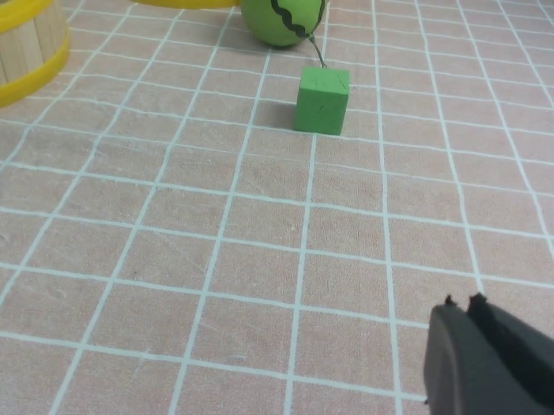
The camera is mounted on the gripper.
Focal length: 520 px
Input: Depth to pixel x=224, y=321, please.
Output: 25.5 centimeters.
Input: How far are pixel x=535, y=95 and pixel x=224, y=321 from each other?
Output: 34.5 centimeters.
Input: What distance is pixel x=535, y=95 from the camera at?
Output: 45.1 centimeters.
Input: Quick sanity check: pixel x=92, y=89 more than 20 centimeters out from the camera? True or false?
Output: True.
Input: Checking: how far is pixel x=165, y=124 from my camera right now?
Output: 37.6 centimeters.
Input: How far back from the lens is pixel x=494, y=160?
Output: 37.5 centimeters.
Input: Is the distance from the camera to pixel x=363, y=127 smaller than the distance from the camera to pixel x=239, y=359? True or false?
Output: False.
